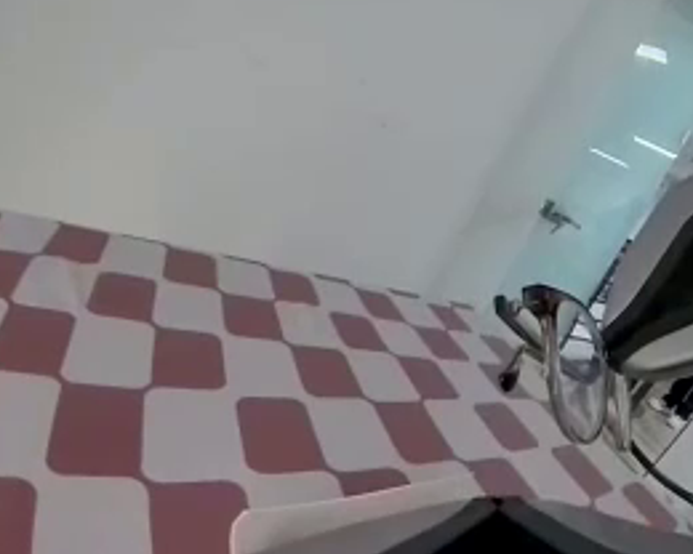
the spot at pixel column 414, row 142 distance from viewpoint (cm)	124
distance from camera to the spot at pixel column 198, row 25 (cm)	90
distance from camera to the spot at pixel column 243, row 78 (cm)	100
camera-to-spot at pixel column 161, row 382 distance (cm)	35
camera-to-spot at pixel column 585, row 41 distance (cm)	118
depth at the spot at pixel column 297, row 294 (cm)	58
